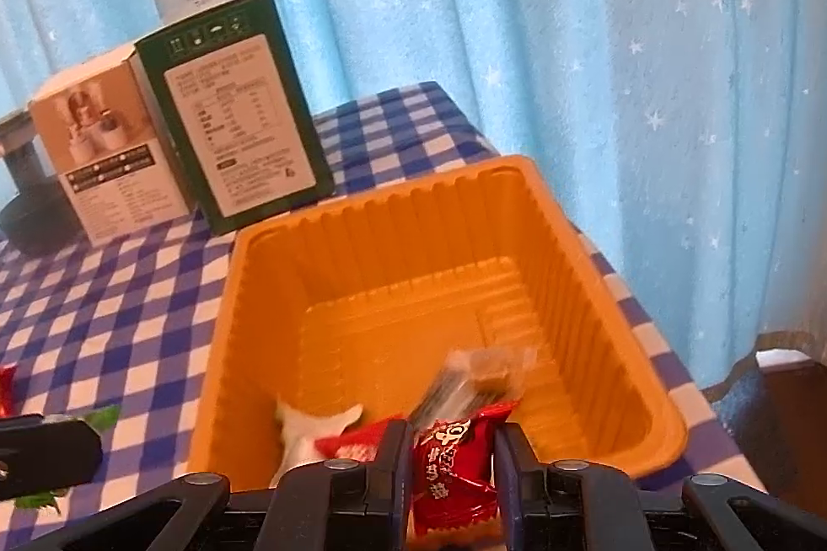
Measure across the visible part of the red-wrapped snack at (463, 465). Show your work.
Real size ≈ 2.3 cm
Edge pixels: (462, 527), (464, 419)
Size in the image = √((464 - 462)² + (527 - 419)²) = 108 px
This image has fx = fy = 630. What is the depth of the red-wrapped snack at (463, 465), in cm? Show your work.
Distance from the camera = focal length · real size / size in the image = 630 · 2.3 / 108 = 13.4 cm
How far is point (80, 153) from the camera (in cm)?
57.4
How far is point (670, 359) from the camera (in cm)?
34.4
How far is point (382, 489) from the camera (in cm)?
9.6
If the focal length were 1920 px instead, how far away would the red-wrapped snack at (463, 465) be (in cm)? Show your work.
Distance from the camera = focal length · real size / size in the image = 1920 · 2.3 / 108 = 40.9 cm
